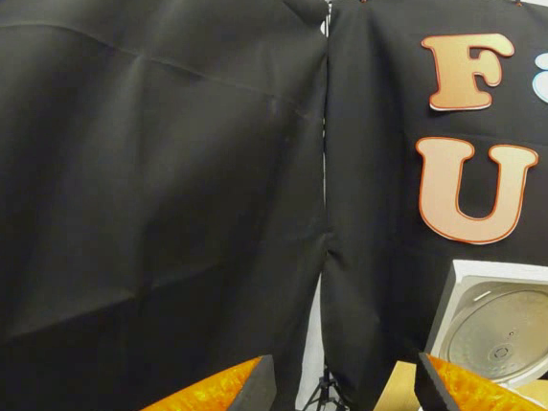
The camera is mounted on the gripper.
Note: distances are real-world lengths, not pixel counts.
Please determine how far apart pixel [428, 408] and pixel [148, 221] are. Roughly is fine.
About 42 centimetres apart.

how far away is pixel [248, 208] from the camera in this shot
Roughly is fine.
Maybe 65 centimetres.

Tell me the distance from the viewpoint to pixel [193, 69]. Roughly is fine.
Around 48 centimetres.

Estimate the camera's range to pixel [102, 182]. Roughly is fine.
It's roughly 36 centimetres from the lens.

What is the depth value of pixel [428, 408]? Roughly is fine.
I'd estimate 9 centimetres.

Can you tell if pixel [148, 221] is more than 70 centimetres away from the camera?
No

